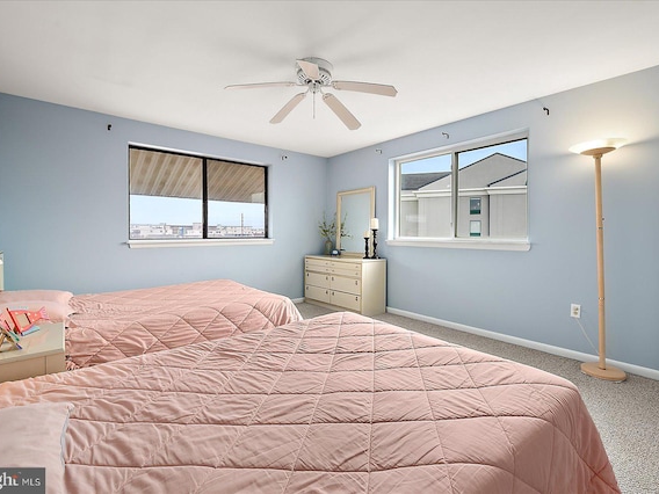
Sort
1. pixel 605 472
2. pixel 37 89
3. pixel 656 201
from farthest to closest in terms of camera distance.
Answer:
pixel 37 89 → pixel 656 201 → pixel 605 472

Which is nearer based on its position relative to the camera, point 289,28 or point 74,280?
point 289,28

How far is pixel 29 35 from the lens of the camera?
2258mm

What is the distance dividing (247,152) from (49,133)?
7.09 feet

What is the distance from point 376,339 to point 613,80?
9.84 feet

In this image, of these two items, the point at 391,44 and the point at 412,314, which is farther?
the point at 412,314

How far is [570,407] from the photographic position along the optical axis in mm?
1136

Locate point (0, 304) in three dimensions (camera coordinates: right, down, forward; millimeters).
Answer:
(-2226, 388, 2299)

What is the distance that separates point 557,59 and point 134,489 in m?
3.35

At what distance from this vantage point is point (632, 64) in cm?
250

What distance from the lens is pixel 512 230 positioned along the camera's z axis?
3544 mm

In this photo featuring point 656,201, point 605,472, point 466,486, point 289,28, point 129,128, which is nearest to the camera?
point 466,486

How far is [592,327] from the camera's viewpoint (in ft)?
9.36

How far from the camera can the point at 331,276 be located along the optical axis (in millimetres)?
4880

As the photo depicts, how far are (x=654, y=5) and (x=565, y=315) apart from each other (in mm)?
2350

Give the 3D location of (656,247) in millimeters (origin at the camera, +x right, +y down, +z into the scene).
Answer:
(2549, 4, 2538)

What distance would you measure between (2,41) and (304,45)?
2073 mm

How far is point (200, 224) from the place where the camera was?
457cm

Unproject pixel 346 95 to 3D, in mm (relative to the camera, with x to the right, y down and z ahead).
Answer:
(162, -1444, 3163)

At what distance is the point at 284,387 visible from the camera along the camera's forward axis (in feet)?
4.04

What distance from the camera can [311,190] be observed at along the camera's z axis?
547 cm

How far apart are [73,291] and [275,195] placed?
271cm

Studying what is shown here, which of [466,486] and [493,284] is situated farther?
[493,284]
